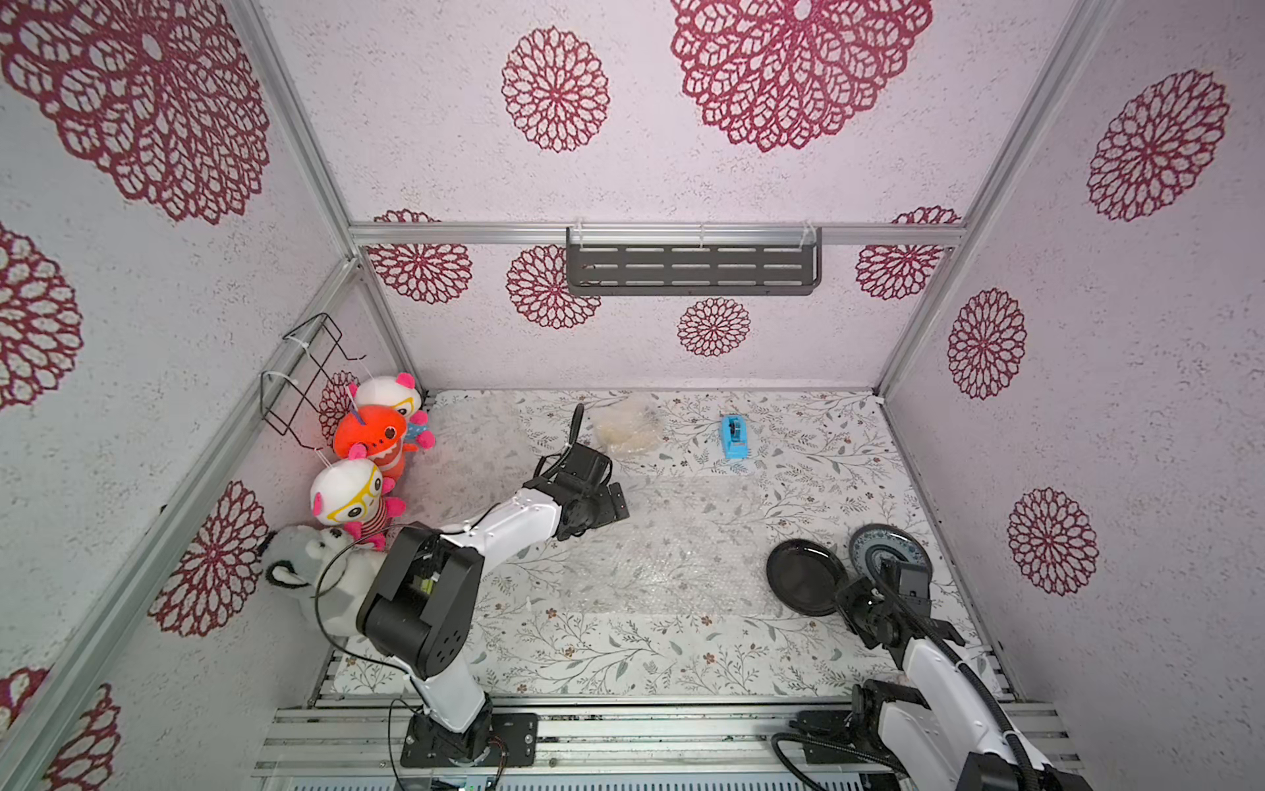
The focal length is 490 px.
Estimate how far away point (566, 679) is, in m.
0.818
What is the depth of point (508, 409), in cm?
120.2
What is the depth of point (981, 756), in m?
0.431
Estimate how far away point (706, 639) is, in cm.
85.7
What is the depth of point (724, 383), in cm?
128.6
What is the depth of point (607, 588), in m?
0.913
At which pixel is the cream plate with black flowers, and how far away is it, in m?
(626, 424), 1.117 m
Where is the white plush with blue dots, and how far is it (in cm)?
(400, 390), 95.8 cm
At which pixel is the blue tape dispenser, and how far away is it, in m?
(734, 426), 1.109 m
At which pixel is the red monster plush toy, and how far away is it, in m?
(387, 449), 0.929 m
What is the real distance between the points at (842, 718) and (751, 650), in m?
0.163
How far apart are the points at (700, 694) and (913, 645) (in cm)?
35.0
